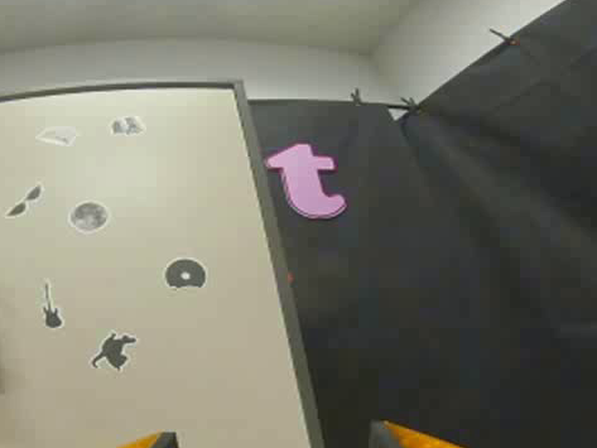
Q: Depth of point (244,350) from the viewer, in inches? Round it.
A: Maybe 17 inches.
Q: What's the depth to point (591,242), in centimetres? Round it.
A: Somewhere near 85 centimetres.
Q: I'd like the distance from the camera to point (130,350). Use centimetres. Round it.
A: It's roughly 40 centimetres from the lens.
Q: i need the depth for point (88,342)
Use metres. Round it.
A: That's 0.38 metres.
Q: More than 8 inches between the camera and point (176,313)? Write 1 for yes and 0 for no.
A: 1
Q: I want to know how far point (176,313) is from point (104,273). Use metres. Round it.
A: Roughly 0.10 metres.
